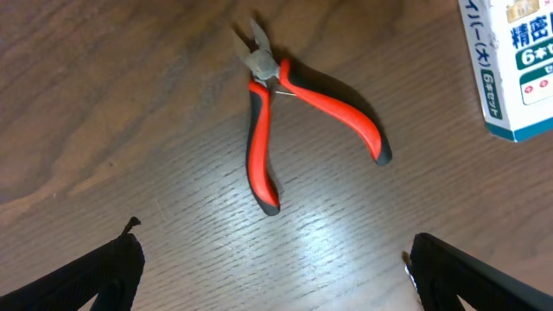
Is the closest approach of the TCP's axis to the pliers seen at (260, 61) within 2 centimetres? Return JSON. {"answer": false}
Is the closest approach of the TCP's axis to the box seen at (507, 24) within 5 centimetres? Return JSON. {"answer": false}
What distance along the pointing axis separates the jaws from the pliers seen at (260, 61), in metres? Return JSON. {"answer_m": 0.075}
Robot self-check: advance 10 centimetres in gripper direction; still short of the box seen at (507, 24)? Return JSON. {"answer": false}
